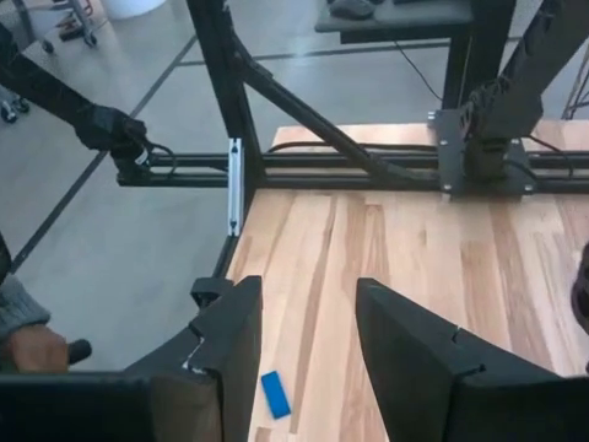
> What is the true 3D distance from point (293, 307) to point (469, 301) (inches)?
8.6
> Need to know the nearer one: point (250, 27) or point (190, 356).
point (190, 356)
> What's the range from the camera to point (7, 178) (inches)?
91.8
